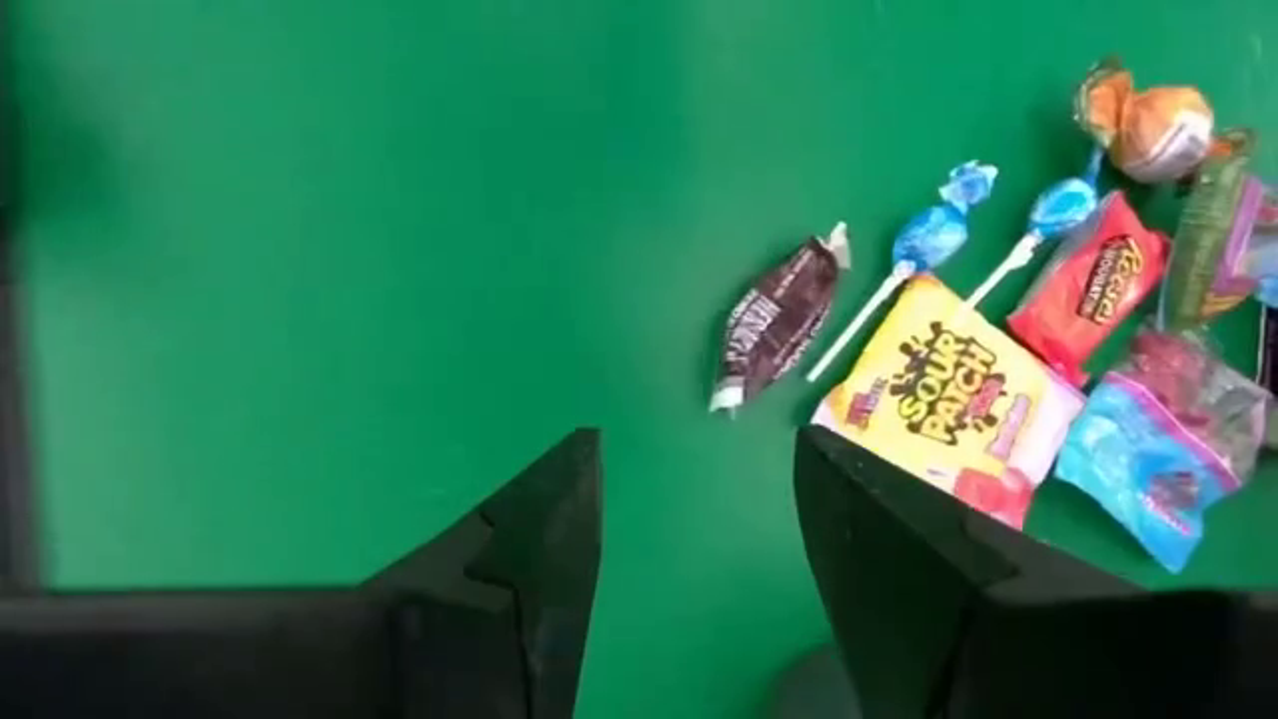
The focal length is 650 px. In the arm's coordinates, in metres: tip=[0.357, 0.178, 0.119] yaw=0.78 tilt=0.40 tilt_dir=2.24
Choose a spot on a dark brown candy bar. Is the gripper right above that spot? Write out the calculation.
Dark brown candy bar: at (783, 308)
Going straight down, the gripper lands at: (650, 426)
Gap right in the picture ≈ 0.042 m
Gap up in the picture ≈ 0.040 m
Picture right, in the arm's axes = (cos(yaw), sin(yaw)) = (cos(0.78), sin(0.78)) = (0.711, 0.703)
Picture up, in the arm's axes = (-sin(yaw), cos(yaw)) = (-0.703, 0.711)
Move = gap right · picture right + gap up · picture up = 0.042 · (0.711, 0.703) + 0.040 · (-0.703, 0.711) = (0.002, 0.058) m
Target = tip + move = (0.357, 0.178) + (0.002, 0.058) = (0.359, 0.236) m
Distance to move = √(0.002² + 0.058²) = 0.058 m
Lined up (within 0.02 m)? 0.058 ≥ 0.02, so no
